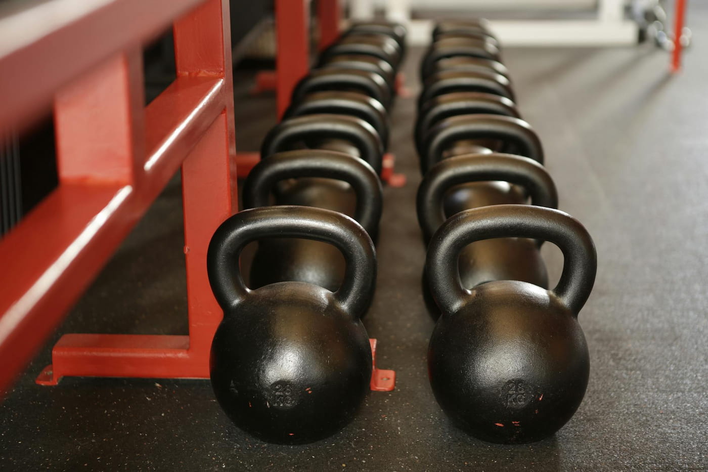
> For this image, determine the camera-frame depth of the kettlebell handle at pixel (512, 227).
Estimated at 4.6 ft.
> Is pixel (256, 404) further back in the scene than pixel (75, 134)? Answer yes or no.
yes
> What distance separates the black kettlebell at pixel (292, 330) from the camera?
The depth is 4.6 ft.
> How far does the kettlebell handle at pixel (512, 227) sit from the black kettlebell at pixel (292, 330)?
That's roughly 0.9 ft.
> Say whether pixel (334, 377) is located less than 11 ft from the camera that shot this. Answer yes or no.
yes
